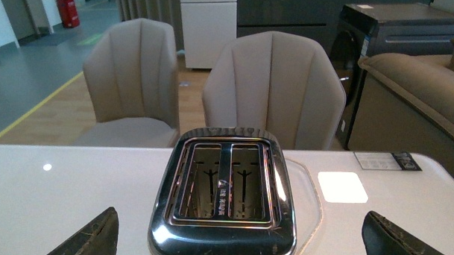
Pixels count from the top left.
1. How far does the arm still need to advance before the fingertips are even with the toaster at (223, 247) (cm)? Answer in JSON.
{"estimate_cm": 12.3}
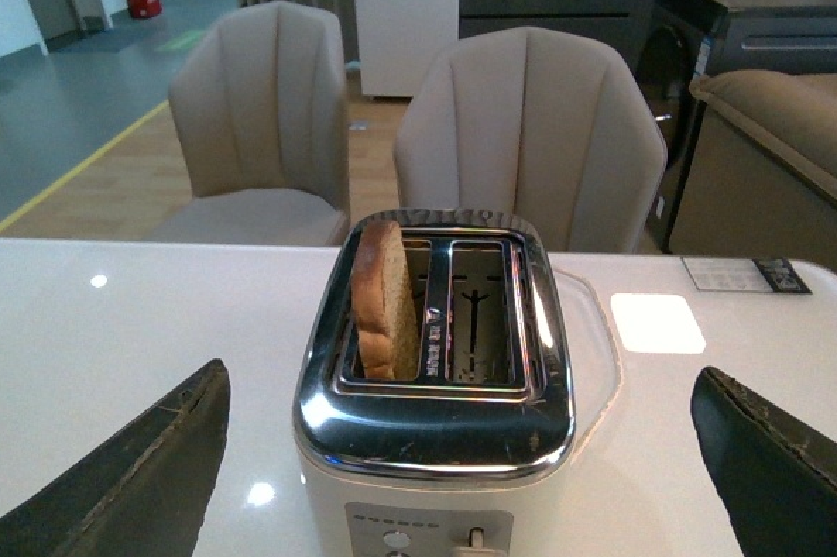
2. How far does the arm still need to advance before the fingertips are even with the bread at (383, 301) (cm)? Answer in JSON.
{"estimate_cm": 19.6}
